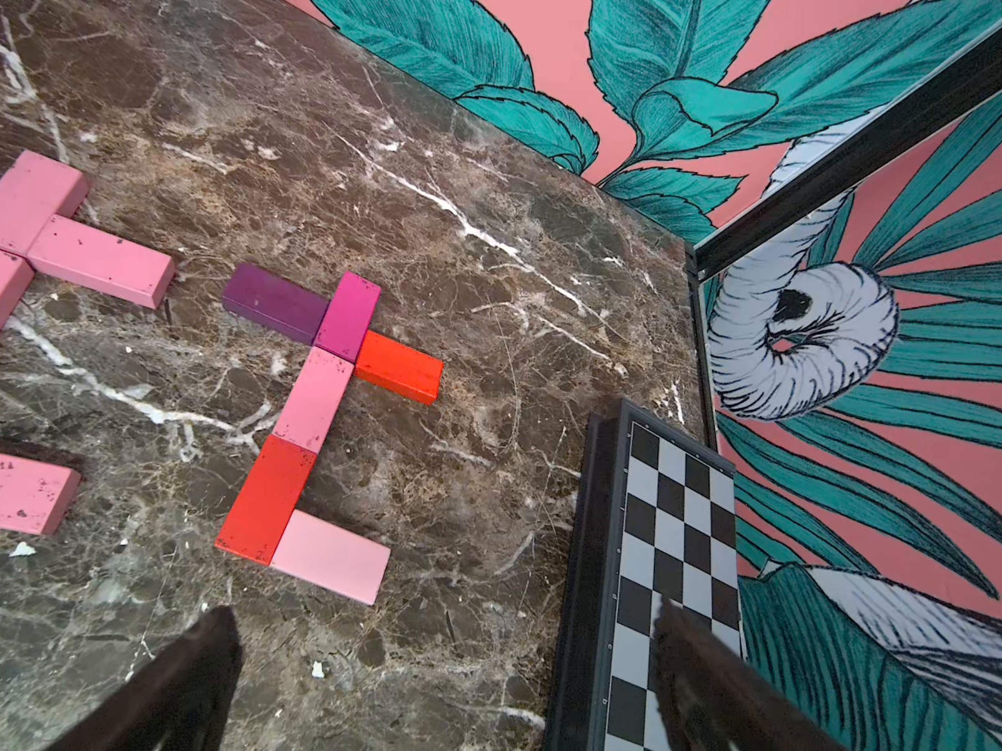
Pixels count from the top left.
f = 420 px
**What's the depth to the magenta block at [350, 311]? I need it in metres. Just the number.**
0.293

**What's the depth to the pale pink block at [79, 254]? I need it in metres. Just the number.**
0.235

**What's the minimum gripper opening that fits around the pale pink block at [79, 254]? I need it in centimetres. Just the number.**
3.2

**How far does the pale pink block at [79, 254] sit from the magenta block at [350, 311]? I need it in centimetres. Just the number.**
15.2

